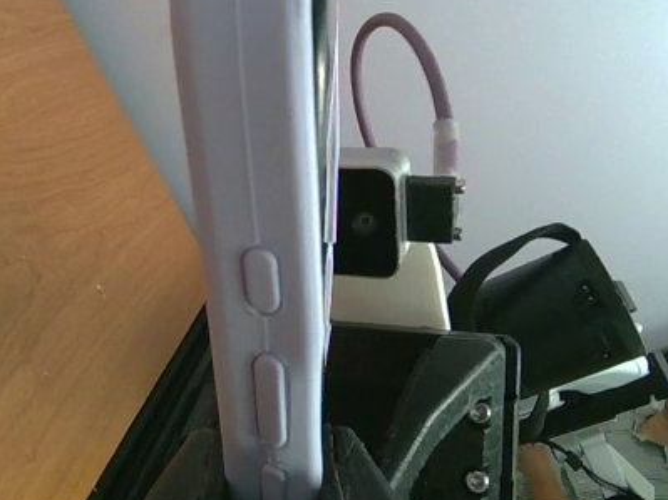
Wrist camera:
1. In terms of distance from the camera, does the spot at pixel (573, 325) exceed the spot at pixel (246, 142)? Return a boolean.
true
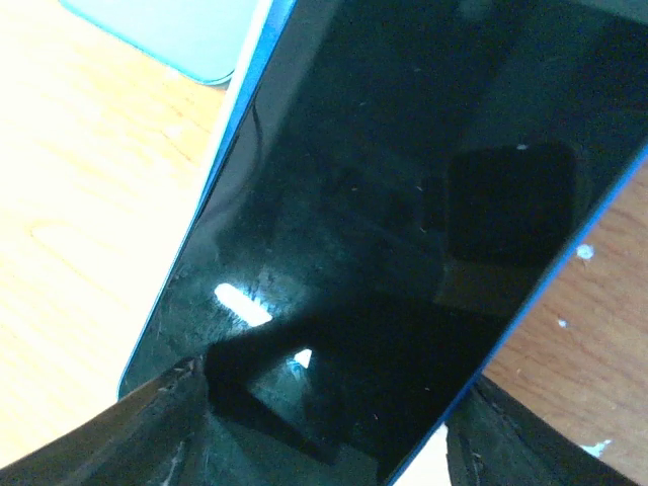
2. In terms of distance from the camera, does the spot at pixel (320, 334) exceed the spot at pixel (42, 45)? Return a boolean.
false
